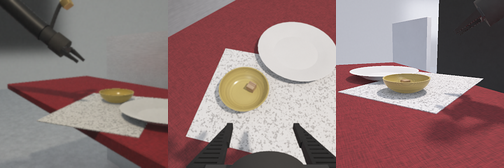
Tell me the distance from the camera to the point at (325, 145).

283 millimeters.

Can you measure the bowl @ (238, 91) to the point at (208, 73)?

104 millimeters.

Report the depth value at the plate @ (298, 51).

408 millimeters.

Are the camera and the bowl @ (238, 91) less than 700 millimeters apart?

Yes.

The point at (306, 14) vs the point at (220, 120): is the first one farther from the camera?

Yes.

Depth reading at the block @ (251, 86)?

329 millimeters.

